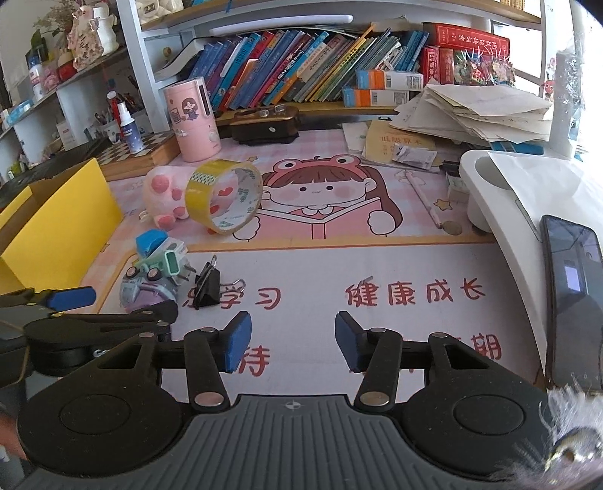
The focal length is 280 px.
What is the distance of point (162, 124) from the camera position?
0.587 metres

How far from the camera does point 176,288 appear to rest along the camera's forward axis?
0.259 m

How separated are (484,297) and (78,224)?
0.488 metres

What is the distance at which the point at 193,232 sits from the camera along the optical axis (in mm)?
346

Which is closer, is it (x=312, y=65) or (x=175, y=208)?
(x=175, y=208)

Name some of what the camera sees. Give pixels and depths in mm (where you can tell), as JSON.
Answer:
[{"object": "phone", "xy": [575, 302]}, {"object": "truck", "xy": [147, 287], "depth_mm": 233}]

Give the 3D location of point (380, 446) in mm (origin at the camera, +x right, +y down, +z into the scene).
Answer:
(17, 37, 41)

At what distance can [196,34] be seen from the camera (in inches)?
25.05

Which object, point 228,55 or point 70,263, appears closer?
point 70,263

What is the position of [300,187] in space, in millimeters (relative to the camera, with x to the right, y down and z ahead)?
(14, -88, 389)

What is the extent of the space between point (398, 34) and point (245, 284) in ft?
2.101

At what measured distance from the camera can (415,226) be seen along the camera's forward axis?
0.299m

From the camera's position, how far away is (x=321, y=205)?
34.9 centimetres

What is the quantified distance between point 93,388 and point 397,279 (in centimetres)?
25.0

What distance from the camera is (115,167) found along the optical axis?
0.512 m

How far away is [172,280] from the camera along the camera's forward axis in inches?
10.06

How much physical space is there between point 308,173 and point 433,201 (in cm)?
18.9

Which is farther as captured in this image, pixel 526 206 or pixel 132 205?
pixel 132 205
